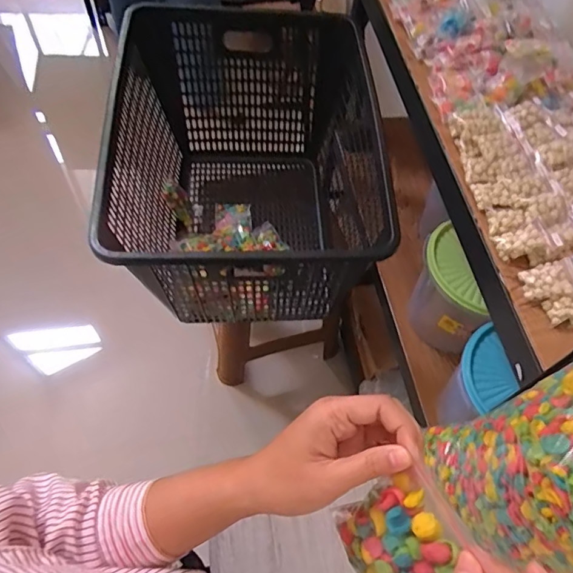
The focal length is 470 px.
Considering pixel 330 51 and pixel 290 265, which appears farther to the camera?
pixel 330 51

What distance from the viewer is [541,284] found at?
55.0 centimetres

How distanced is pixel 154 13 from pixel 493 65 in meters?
0.617

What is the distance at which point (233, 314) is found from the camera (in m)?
0.953

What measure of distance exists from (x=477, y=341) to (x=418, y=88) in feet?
1.364

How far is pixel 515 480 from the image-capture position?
0.336 m

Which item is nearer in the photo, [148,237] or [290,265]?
[290,265]

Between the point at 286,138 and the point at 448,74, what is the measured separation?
1.572 ft

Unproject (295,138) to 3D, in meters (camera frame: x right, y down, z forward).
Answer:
(0.026, -0.351, 1.182)

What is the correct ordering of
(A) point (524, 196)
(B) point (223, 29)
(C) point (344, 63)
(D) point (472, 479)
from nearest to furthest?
(D) point (472, 479)
(A) point (524, 196)
(B) point (223, 29)
(C) point (344, 63)

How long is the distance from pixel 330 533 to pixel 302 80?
0.942 metres

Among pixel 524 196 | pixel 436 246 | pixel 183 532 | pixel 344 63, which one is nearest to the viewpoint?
pixel 183 532

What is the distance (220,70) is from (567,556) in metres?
1.044

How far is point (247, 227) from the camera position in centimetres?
100.0

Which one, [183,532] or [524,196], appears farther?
[524,196]

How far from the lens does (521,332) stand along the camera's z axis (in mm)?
544

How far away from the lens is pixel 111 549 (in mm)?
307

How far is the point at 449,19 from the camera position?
817 millimetres

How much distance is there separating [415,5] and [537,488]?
82.5cm

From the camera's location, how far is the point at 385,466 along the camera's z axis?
257 mm

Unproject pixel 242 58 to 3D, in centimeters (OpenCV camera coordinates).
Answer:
(-8.5, -46.5, 103.6)

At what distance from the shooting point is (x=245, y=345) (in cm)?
131.3

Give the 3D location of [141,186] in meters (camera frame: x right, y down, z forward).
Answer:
(-0.260, -0.177, 0.906)
